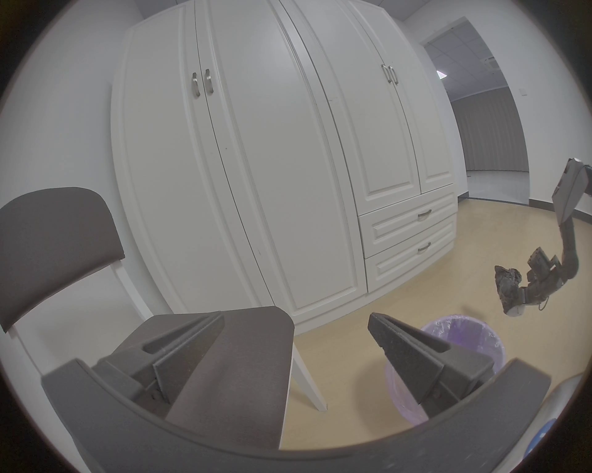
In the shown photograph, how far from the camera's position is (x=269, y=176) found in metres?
0.48

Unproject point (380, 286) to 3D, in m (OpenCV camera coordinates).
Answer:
(0.410, 0.238, 0.692)

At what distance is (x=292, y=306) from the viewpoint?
23.77 inches

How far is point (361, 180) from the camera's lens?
552 millimetres

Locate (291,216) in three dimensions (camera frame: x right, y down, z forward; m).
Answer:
(-0.011, -0.067, 0.523)

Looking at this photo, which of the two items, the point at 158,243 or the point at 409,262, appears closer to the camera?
the point at 158,243

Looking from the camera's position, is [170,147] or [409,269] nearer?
[170,147]

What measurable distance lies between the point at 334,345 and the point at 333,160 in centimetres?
70.1

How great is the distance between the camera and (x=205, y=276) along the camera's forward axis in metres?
0.50

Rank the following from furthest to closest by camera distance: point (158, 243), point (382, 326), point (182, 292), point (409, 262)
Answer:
point (409, 262) > point (182, 292) > point (158, 243) > point (382, 326)

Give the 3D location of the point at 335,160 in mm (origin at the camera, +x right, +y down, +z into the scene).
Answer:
(140, -264, 513)

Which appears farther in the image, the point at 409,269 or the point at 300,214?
the point at 409,269

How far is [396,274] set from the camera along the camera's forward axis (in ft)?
2.30

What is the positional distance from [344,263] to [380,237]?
19.3cm

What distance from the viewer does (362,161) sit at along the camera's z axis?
0.54 metres

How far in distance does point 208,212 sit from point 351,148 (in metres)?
0.53

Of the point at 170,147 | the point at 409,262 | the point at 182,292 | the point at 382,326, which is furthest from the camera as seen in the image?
the point at 409,262

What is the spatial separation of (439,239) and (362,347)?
75.9 centimetres

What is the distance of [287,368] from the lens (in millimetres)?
143

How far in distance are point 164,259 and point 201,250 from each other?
147 millimetres

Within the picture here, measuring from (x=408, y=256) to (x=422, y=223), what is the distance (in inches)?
7.22

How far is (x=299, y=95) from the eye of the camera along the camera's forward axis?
0.43 m

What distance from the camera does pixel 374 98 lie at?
1.593 feet
